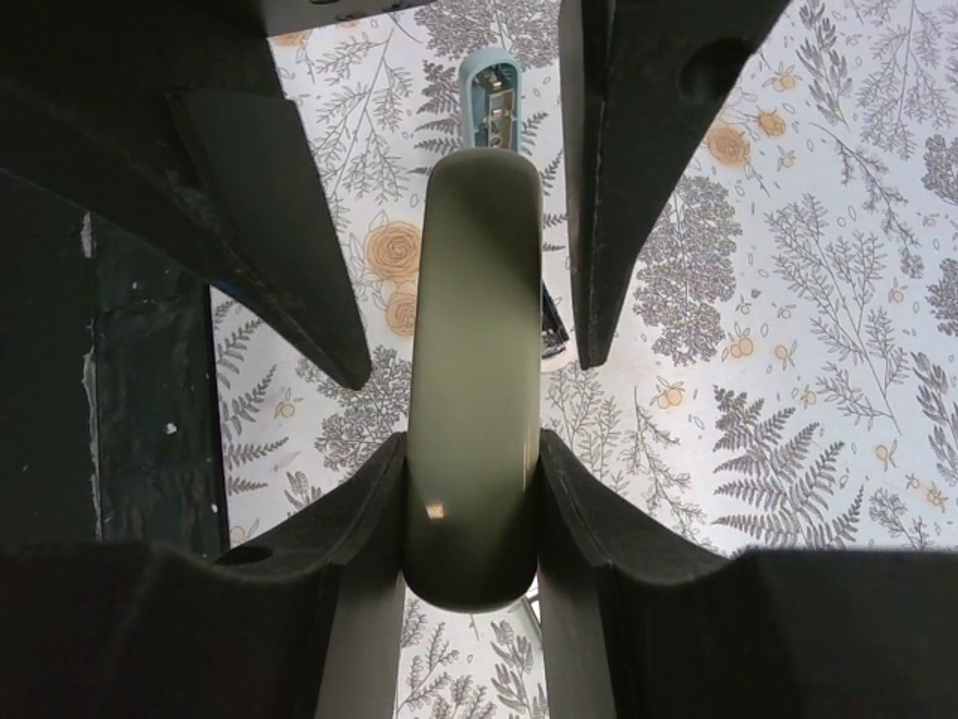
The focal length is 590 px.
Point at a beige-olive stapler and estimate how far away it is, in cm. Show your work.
Position in the image: (476, 345)
Endpoints: (469, 612), (480, 149)
Apparent size = √((480 − 469)² + (612 − 149)²) = 463 px
Physical size ≈ 10.1 cm
Depth = focal length × physical size ÷ apparent size = 590 × 10.1 ÷ 463 = 12.9 cm
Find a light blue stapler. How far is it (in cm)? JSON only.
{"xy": [493, 90], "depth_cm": 27.9}
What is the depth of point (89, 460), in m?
0.324
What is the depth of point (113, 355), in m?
0.337
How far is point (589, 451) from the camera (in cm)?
35.1
